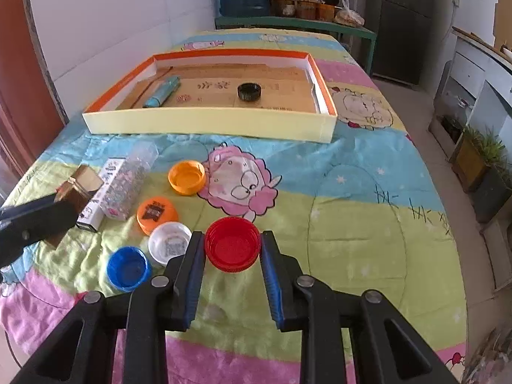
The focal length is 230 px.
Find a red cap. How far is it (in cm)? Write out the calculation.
Pixel: (232, 240)
Edge pixels: (232, 216), (232, 272)
Apparent span = 272 − 216 = 56 px
Real span ≈ 3.0 cm
Distance = focal length × real span ÷ apparent span = 230 × 3.0 ÷ 56 = 12.3 cm
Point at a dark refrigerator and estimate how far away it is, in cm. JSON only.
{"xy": [396, 47], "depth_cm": 141.1}
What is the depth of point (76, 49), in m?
0.275
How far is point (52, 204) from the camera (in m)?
0.103
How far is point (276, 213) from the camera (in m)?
0.168
